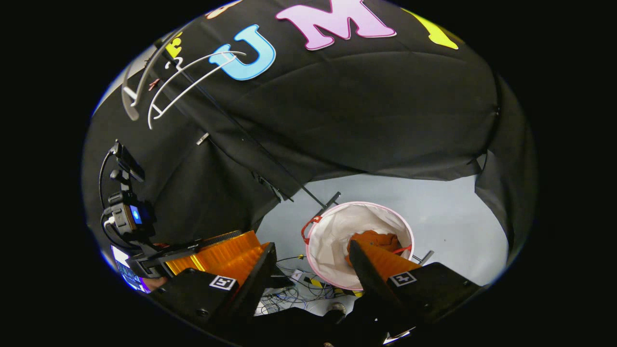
Question: Depth of the spot at pixel (295, 193) from the viewer?
A. 1.979 m B. 3.941 m C. 2.793 m D. 1.402 m
Answer: D.

Question: How far are the spot at pixel (370, 198) and the spot at pixel (388, 190) from each other?
A. 0.309 m B. 0.042 m C. 0.081 m D. 0.158 m
Answer: D.

Question: Depth estimate for the spot at pixel (303, 73), please.
A. 0.276 m B. 0.522 m
Answer: B.

Question: If I drew a straight line from the spot at pixel (232, 213) to the spot at pixel (303, 73), how long would it be?
A. 0.627 m B. 1.208 m
Answer: B.

Question: Which of the spot at pixel (431, 183) and the spot at pixel (232, 213) is at the greater distance from the camera?
A. the spot at pixel (431, 183) B. the spot at pixel (232, 213)
Answer: B.

Question: If I'm looking through this camera, how far away is the spot at pixel (388, 190)?
A. 1.068 m B. 0.732 m
Answer: A.

Question: What depth would a depth sensor at the camera report for the spot at pixel (307, 273)?
A. 0.251 m B. 0.455 m C. 0.138 m D. 0.826 m
Answer: D.

Question: Please tell me the depth of the spot at pixel (370, 198) as seen from the camera.
A. 1.094 m B. 0.522 m C. 0.249 m
Answer: A.

